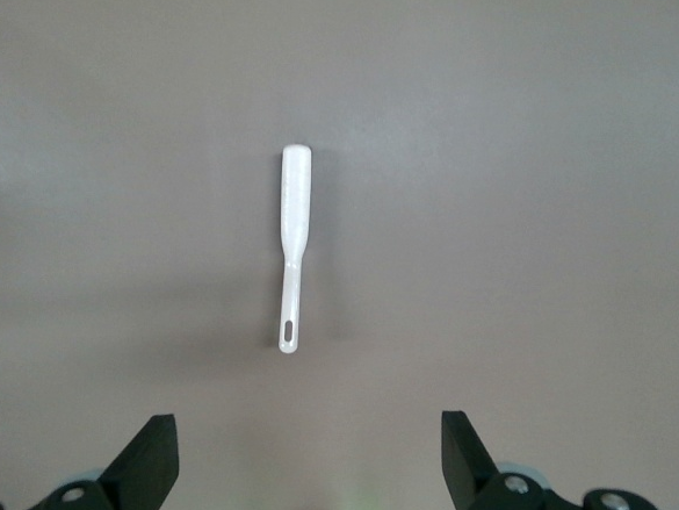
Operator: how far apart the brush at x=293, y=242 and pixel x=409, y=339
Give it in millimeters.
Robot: 236 mm
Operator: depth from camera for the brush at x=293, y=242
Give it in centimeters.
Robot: 60.6 cm
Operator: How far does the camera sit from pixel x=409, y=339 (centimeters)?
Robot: 68.3 cm
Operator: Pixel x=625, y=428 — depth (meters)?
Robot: 0.720 m
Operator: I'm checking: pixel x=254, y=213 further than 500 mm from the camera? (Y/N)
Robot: Y
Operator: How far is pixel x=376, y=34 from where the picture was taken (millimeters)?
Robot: 622 mm
